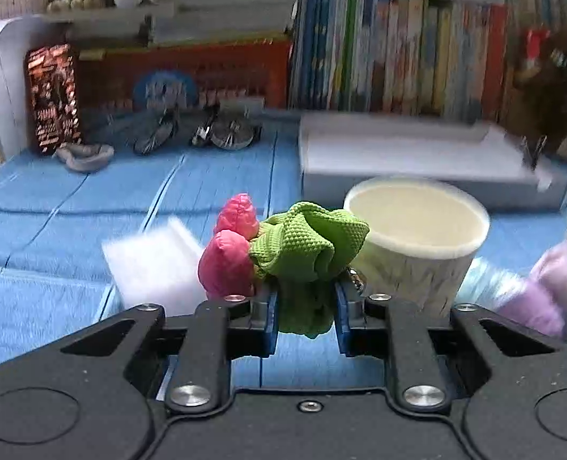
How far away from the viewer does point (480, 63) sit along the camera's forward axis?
0.58 meters

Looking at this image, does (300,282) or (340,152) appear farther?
(340,152)

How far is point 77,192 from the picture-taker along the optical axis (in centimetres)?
39.7

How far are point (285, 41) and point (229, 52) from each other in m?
0.08

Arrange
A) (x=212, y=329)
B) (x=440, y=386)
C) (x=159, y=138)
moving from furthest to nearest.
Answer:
1. (x=159, y=138)
2. (x=212, y=329)
3. (x=440, y=386)

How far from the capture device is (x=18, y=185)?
40.7 cm

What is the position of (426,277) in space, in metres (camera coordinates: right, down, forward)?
(0.066, 0.023, 0.177)

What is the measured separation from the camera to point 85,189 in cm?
40.4

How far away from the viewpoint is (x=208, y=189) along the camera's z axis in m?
0.41

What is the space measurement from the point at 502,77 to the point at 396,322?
65.4 centimetres

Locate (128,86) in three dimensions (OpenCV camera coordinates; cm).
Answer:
(-24.9, -21.9, 56.5)

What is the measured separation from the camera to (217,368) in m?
0.07

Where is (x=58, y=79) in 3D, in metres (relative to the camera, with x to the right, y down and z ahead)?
(-0.339, -0.212, 0.492)

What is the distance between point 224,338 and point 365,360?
16.4 centimetres

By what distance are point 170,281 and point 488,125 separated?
55.4 cm

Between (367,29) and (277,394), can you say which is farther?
(367,29)

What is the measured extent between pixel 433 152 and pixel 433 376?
50.6cm

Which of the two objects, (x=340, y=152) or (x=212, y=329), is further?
(x=340, y=152)

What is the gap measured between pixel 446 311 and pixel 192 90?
1.652 feet

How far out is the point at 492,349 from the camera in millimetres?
72

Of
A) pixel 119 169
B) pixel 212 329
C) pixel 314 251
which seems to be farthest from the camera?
pixel 119 169

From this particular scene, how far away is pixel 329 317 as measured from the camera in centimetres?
13.5

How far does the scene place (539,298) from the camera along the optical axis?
196 mm
